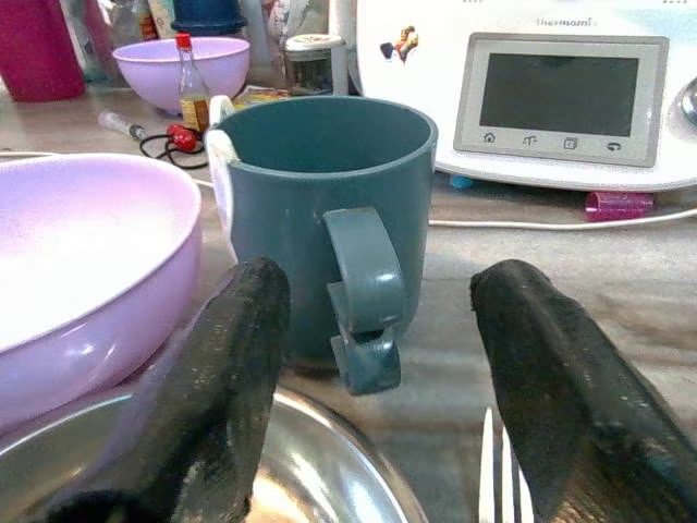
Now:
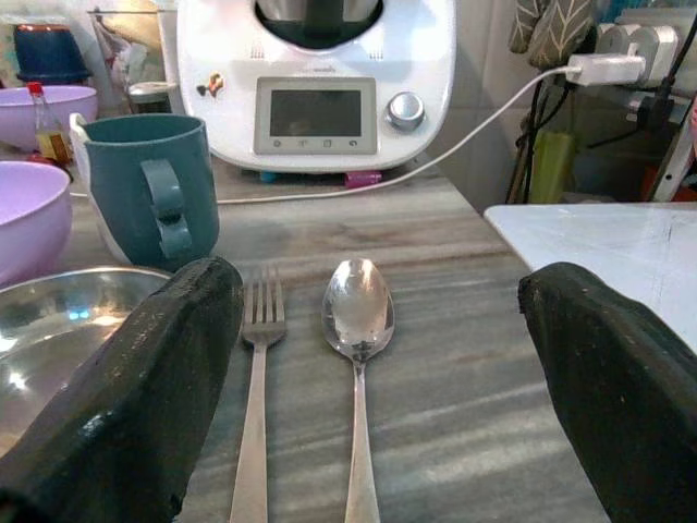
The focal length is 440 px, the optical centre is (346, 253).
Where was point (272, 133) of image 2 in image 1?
[484, 121]
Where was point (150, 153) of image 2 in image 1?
[342, 192]
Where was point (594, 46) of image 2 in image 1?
out of view
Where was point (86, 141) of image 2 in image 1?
[232, 161]
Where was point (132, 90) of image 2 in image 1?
[289, 45]
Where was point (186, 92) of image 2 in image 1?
[363, 51]
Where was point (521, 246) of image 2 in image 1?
out of view
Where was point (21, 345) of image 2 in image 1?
out of view
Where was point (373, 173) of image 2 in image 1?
[640, 198]
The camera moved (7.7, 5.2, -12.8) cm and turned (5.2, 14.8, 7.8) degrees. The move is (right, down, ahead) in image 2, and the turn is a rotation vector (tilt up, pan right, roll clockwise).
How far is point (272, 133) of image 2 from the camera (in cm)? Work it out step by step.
In image 1: (484, 121)
Lens distortion: small
With the camera's turn undone = (484, 121) rotated by (-5.2, -14.8, -7.8) degrees = (350, 159)
Parallax in x = 350 - 272 = 78 px
Pixels from centre = 350 - 346 = 4 px
Depth = (focal length * move right - pixels from centre * move ahead) / parallax = (440 * 7.7 - 4 * (-12.8)) / 78 = (3388 - (-51.2)) / 78 = 3439.2 / 78 = 44.1 cm
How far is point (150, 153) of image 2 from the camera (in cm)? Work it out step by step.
In image 1: (342, 192)
Lens distortion: small
With the camera's turn undone = (342, 192) rotated by (-5.2, -14.8, -7.8) degrees = (220, 240)
Parallax in y = 240 - 153 = 87 px
Pixels from centre = 240 - 253 = -13 px
Depth = (focal length * move down - pixels from centre * move ahead) / parallax = (440 * 5.2 - (-13) * (-12.8)) / 87 = (2288 - 166.4) / 87 = 2121.6 / 87 = 24.4 cm
